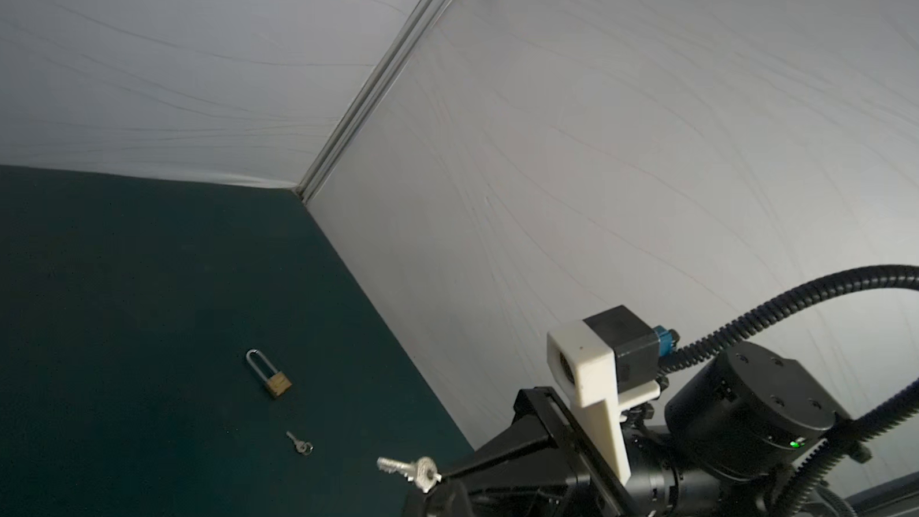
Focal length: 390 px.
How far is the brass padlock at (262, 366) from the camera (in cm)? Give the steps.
True size ≈ 7.7 cm
Endpoints: (249, 350), (284, 392)
Apparent size = √((284 - 249)² + (392 - 350)²) = 55 px
Depth = focal length · true size / apparent size = 390 · 7.7 / 55 = 54.6 cm
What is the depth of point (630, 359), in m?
0.18
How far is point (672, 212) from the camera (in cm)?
60.7
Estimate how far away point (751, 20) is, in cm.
53.5
